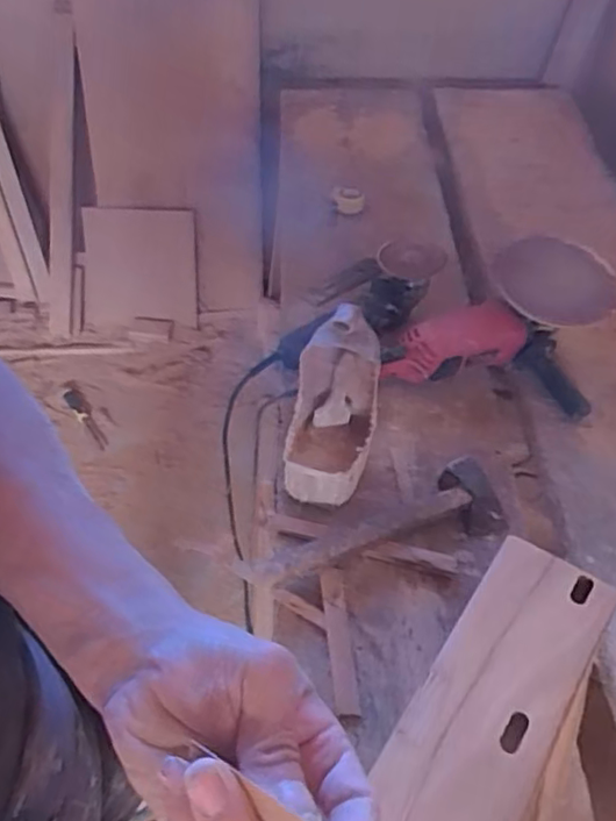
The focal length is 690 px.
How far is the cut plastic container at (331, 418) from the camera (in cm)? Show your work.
Endpoints: (353, 305), (317, 504)
True size ~ 25.7 cm
Apparent size = sqrt((353 - 317)**2 + (504 - 305)**2) = 202 px
Depth = focal length * true size / apparent size = 690 * 25.7 / 202 = 87.8 cm
